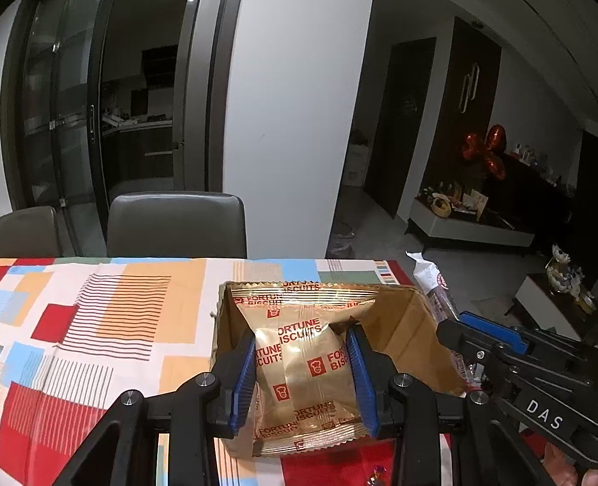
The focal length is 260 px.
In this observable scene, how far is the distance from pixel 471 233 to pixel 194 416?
2.664 m

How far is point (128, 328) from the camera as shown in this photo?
0.350 metres

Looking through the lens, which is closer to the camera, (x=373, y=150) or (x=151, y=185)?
(x=151, y=185)

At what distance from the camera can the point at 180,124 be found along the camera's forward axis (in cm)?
124.1

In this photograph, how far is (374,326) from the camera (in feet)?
1.044

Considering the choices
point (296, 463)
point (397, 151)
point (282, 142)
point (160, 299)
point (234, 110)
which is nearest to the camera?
point (296, 463)

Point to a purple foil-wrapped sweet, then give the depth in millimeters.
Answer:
(375, 484), 188 millimeters

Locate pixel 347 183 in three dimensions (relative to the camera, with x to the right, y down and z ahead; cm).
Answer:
(65.3, -82.0, 349.1)

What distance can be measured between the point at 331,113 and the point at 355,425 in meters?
1.250

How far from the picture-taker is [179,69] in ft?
3.511

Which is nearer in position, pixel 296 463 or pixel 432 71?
pixel 296 463

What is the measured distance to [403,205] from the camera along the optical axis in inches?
100.99

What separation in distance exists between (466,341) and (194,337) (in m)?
0.368

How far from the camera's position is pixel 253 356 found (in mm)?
96

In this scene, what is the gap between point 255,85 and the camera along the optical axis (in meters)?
1.000

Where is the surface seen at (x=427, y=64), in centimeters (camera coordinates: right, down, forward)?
(125.4, -181.9, 192.3)

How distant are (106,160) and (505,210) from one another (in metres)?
4.828

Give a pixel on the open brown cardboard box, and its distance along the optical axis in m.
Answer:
(405, 341), 0.305 m

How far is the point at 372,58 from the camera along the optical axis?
275.8 cm
